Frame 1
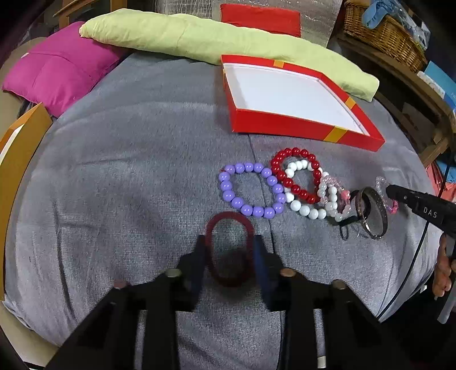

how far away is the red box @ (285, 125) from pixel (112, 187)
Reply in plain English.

Around 19.2 centimeters.

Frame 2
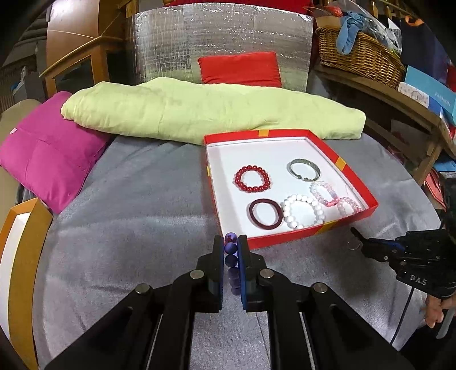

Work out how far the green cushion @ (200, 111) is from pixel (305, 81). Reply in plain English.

Somewhere around 83.7 centimeters.

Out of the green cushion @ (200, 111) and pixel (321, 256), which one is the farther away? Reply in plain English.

Looks like the green cushion @ (200, 111).

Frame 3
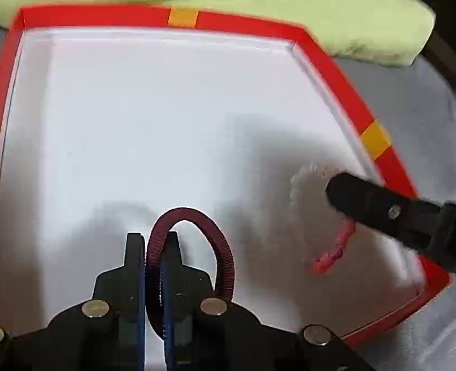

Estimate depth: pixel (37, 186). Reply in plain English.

Its depth is about 15.2 centimeters.

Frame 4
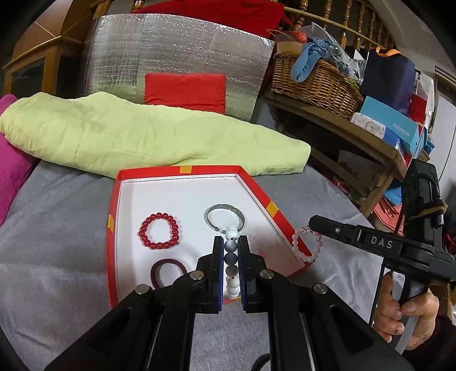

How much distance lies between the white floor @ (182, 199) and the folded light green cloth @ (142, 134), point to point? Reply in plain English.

Estimated: 16.9 centimeters.

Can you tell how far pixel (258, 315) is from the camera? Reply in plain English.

Roughly 17.1 centimeters.

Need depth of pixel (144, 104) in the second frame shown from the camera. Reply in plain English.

Somewhere near 31.4 centimeters.

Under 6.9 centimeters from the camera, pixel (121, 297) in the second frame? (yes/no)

no

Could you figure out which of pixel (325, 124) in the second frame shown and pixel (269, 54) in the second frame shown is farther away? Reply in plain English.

Pixel (269, 54) in the second frame shown is more distant.

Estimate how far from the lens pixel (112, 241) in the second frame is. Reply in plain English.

Depth: 20.7 centimeters.

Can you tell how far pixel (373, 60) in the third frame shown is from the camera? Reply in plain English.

Around 41.0 centimeters.

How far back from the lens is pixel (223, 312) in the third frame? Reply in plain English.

It's roughly 7.9 centimeters from the lens.

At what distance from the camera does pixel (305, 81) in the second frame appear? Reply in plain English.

I'd say 79.2 centimeters.

